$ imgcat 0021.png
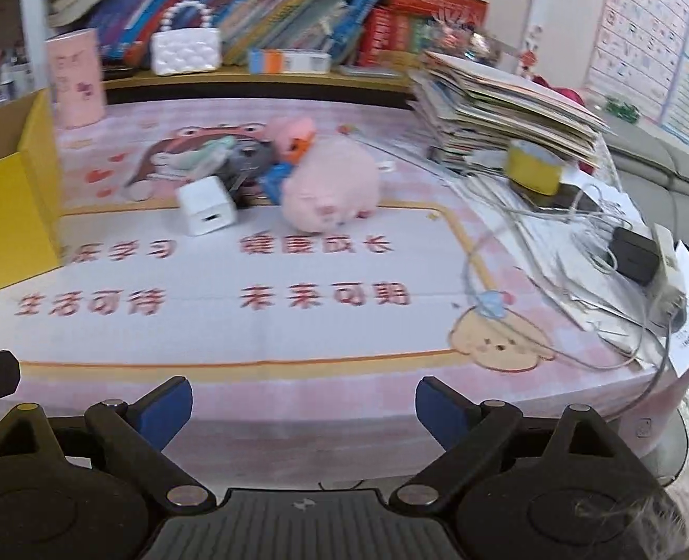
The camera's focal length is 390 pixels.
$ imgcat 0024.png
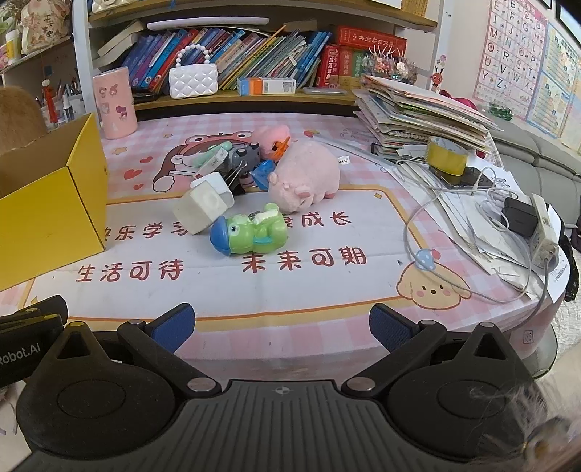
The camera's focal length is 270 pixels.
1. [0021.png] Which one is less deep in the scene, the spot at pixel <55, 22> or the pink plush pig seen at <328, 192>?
The pink plush pig seen at <328, 192>.
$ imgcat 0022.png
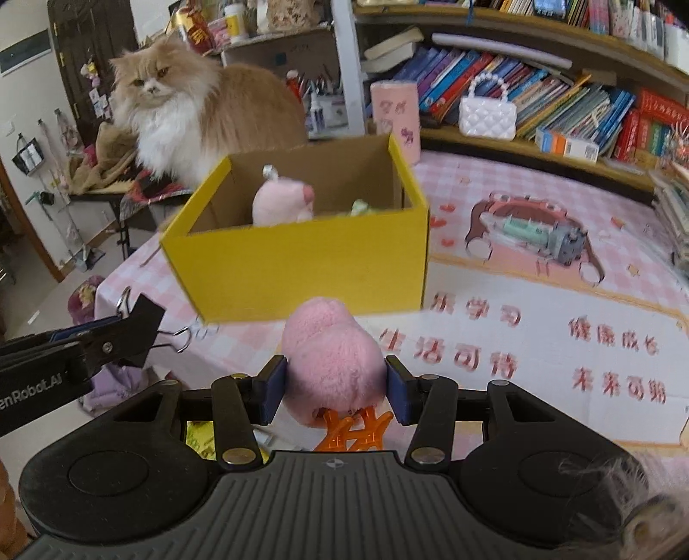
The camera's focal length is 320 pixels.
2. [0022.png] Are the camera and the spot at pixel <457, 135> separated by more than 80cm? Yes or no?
No.
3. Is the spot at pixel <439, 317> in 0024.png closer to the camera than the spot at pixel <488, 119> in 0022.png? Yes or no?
Yes.
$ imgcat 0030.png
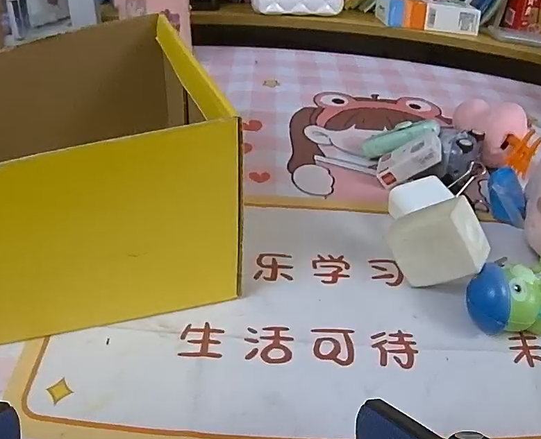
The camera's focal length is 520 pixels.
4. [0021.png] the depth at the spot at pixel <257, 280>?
30.9cm.
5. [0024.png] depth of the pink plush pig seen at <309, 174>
30.4cm.
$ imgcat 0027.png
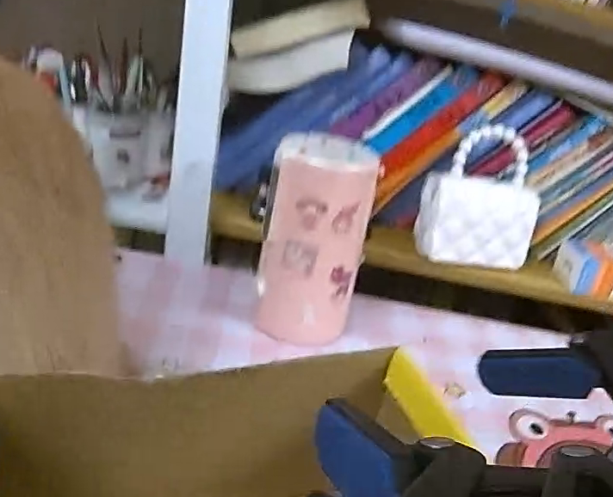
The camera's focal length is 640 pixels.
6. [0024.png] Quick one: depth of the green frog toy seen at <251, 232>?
26.5cm.
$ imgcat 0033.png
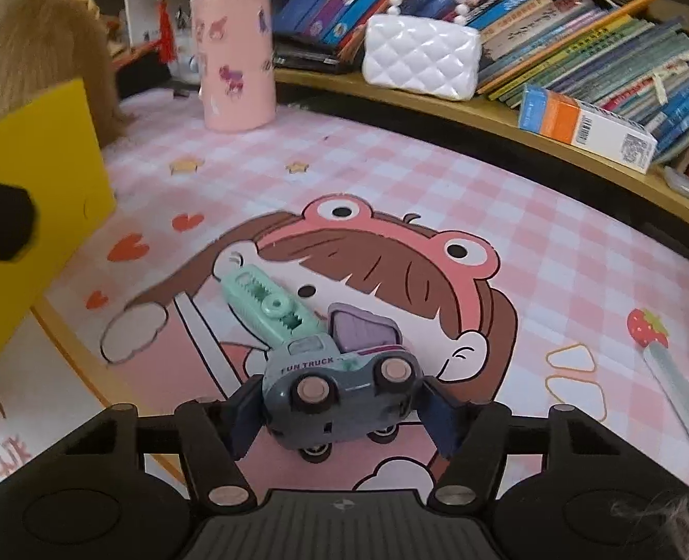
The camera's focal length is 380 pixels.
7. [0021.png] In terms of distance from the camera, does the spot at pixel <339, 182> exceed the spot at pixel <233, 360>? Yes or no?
Yes.
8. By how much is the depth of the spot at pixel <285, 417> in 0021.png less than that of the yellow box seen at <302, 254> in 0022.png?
4.1cm.
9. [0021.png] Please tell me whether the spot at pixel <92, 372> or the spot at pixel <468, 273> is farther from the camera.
The spot at pixel <468, 273>.
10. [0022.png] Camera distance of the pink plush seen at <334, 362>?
11.6cm.
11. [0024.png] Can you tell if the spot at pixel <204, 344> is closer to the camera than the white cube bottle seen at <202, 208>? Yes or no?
Yes.
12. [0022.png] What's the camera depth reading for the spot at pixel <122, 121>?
36.8cm.
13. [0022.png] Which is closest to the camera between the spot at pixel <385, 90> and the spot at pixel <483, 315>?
The spot at pixel <483, 315>.
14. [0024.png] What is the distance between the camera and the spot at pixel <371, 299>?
25.4cm.
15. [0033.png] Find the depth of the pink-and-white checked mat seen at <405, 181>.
31.4cm.
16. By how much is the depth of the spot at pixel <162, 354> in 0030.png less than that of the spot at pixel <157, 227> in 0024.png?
4.1cm.
